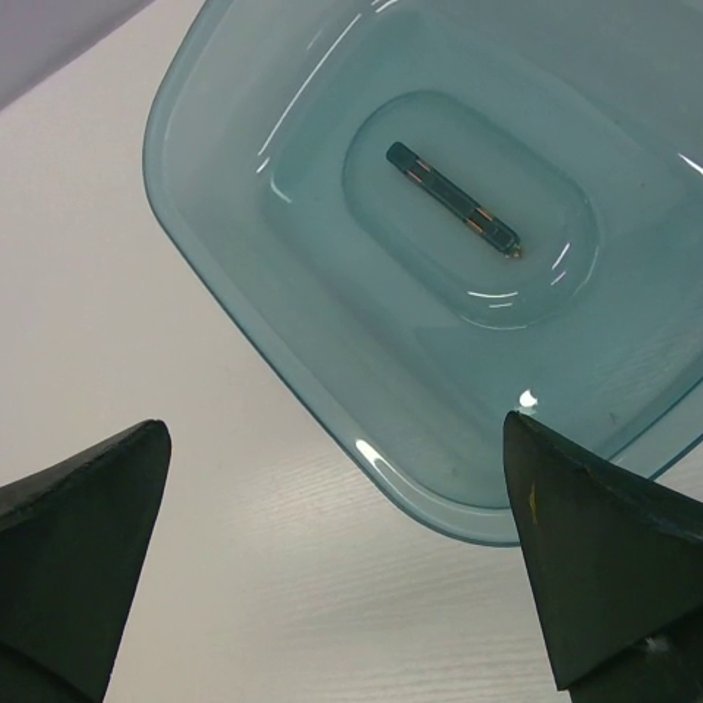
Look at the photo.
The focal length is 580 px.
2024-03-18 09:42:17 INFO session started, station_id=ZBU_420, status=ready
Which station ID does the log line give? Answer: The station ID in the log line is ZBU_420.
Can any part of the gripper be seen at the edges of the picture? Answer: Yes, two dark gripper fingers come in from the lower left and lower right.
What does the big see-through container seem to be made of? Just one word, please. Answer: Plastic
How far forward along the gripper's pointing direction does the teal tray at <366, 454> sit relative to the gripper's fingertips? Answer: 0.061m
How far is the small dark stick at <454, 189> from the end of the gripper fingers? Answer: 0.246m
Please say if the teal tray at <366, 454> is on the left or right of the tool. Answer: Right
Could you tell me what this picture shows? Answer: A slim dark object with orange-coloured markings lies in a translucent teal container on a pale surface, with two dark gripper fingers in the foreground.
